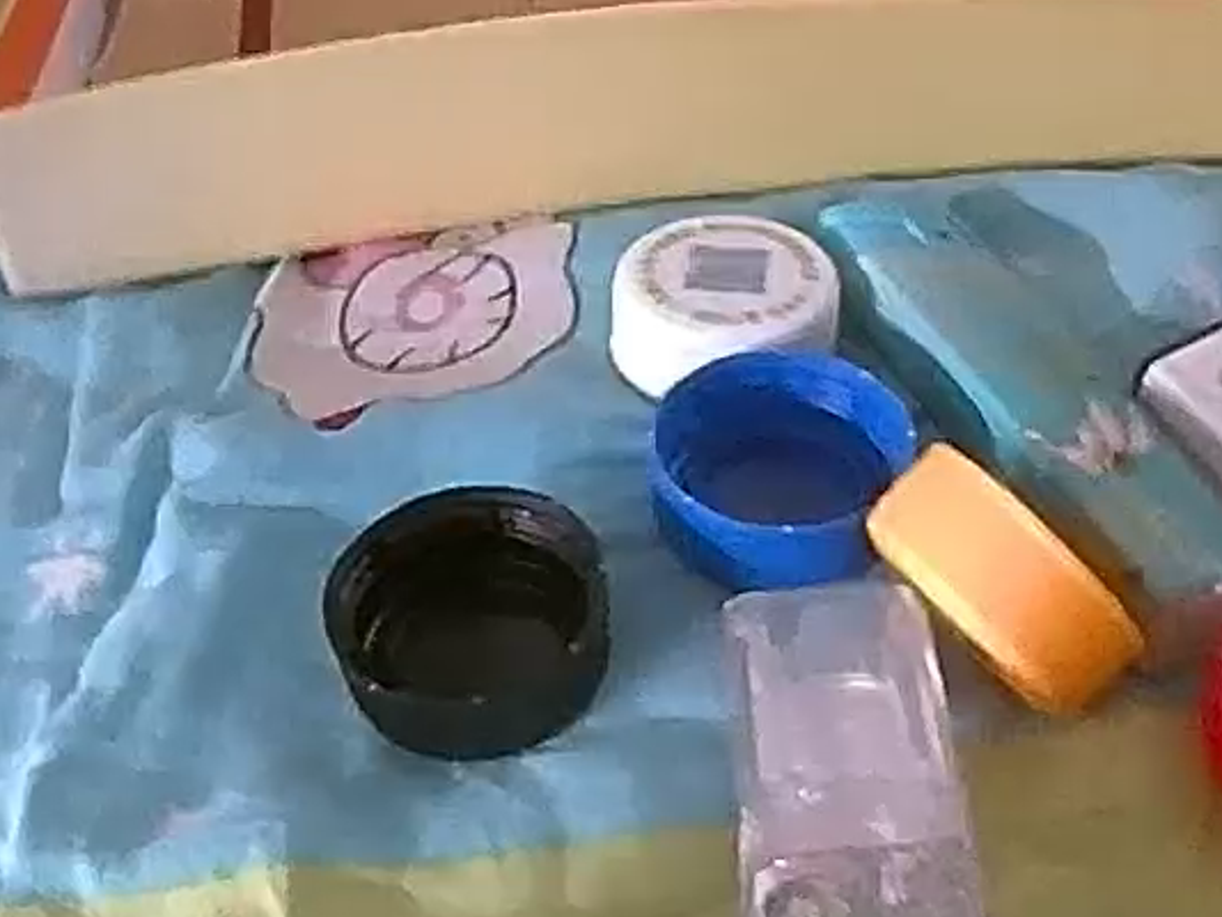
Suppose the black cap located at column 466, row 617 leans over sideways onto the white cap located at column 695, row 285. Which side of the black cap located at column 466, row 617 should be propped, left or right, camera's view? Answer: Right.
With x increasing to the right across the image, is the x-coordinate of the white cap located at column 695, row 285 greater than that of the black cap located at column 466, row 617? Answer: Yes.
